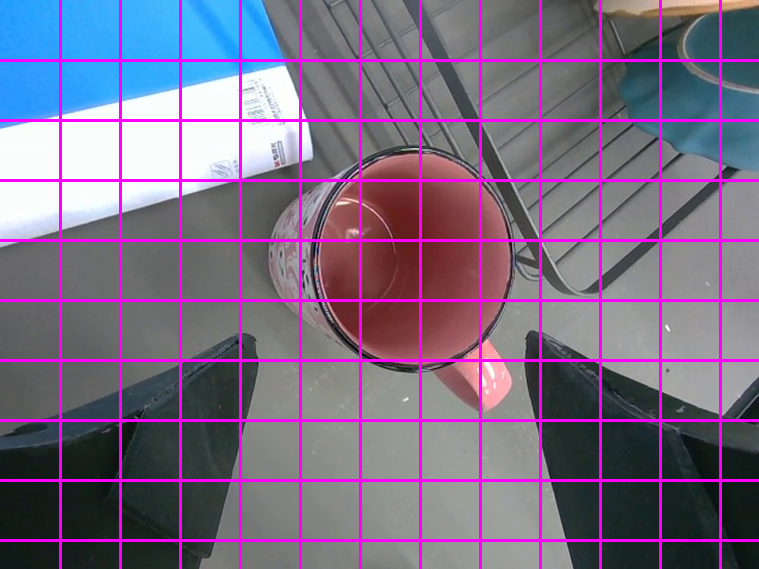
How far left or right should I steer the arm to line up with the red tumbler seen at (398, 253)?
5 mm right to line up with the red tumbler seen at (398, 253).
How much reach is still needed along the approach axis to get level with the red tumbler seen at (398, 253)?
119 mm from the fingertips.
